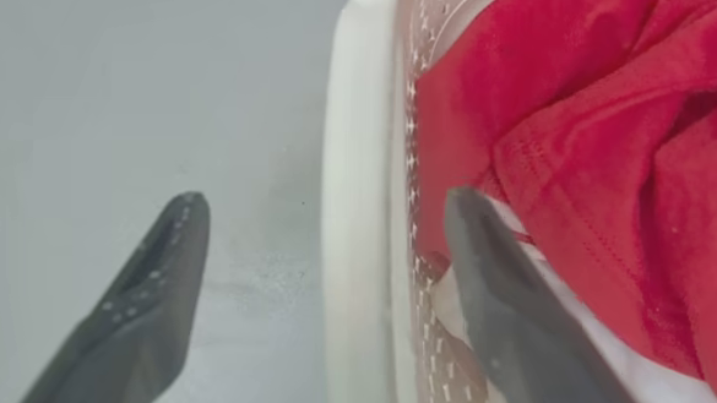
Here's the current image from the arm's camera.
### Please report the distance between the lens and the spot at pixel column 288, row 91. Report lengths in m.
Roughly 0.262 m.

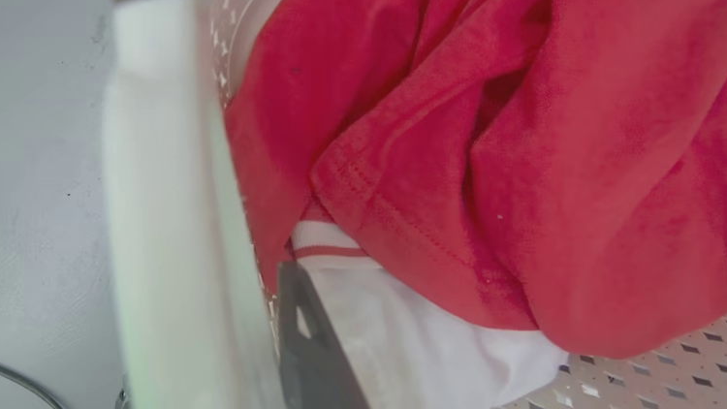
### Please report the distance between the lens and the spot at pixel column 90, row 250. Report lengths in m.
Roughly 0.338 m.

